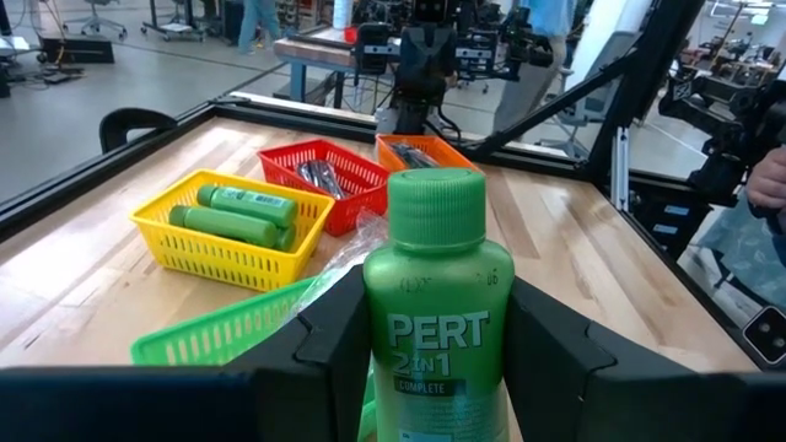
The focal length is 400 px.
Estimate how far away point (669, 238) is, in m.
0.785
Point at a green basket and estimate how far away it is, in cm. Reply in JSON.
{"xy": [211, 338], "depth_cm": 25.5}
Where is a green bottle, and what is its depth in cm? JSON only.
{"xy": [263, 206], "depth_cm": 38.3}
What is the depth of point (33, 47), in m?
3.036
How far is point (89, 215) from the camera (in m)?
0.415
